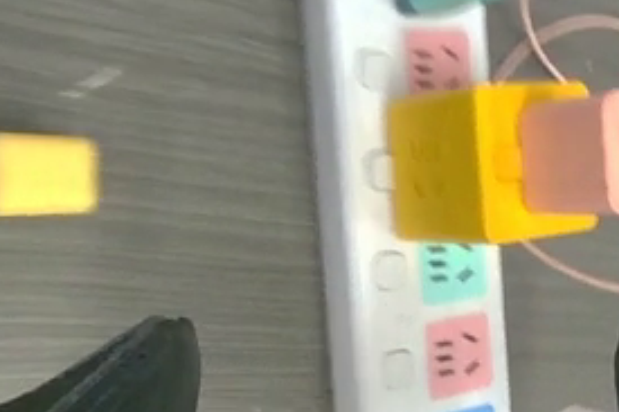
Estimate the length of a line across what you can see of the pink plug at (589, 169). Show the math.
Actual size ≈ 4.0 cm
Endpoints: (589, 95), (589, 212)
Size in the image = 212 − 95 = 117 px
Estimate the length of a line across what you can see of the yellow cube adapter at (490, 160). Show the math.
Actual size ≈ 5.7 cm
Endpoints: (485, 84), (496, 241)
Size in the image = √((496 − 485)² + (241 − 84)²) = 157 px
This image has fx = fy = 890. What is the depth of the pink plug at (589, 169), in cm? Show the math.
Depth = focal length × actual size ÷ size in the image = 890 × 4.0 ÷ 117 = 30.4 cm
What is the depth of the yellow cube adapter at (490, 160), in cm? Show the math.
Depth = focal length × actual size ÷ size in the image = 890 × 5.7 ÷ 157 = 32.3 cm
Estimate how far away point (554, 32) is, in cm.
45.5
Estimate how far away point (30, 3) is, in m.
0.32
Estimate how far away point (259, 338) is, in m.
0.37
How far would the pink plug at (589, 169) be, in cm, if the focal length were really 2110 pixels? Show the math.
Depth = focal length × actual size ÷ size in the image = 2110 × 4.0 ÷ 117 = 72.1 cm
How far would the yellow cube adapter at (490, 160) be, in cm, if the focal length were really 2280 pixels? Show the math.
Depth = focal length × actual size ÷ size in the image = 2280 × 5.7 ÷ 157 = 82.8 cm
